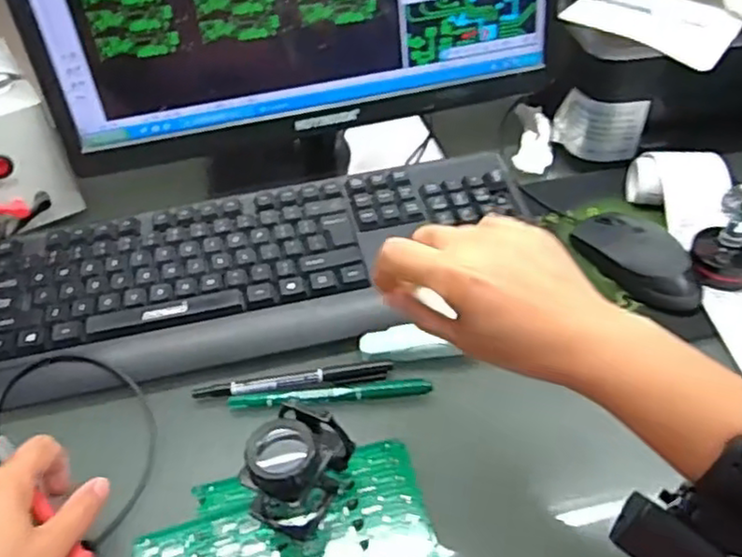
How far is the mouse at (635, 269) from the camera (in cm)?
53.5
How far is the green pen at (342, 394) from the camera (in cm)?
46.8
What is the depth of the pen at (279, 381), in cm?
47.9
